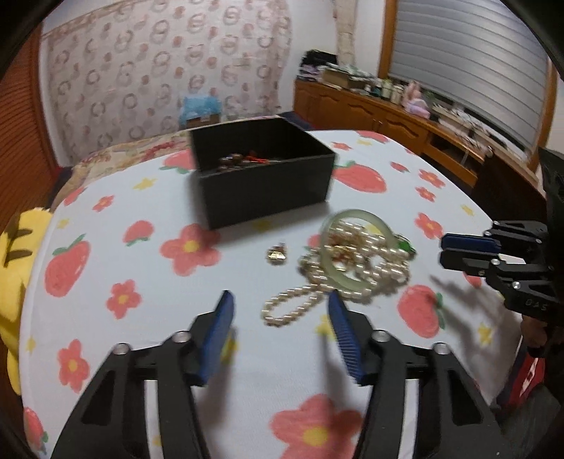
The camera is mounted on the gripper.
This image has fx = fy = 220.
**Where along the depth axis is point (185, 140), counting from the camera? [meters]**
Approximately 1.022 m.

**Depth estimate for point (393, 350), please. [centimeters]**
Point (393, 350) sits about 6.5 cm away.

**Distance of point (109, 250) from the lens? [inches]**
6.5 in, roughly.

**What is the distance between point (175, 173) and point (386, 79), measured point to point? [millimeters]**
About 2024 mm apart.

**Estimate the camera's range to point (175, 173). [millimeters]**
About 258 mm from the camera.

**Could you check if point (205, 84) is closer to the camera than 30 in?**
No

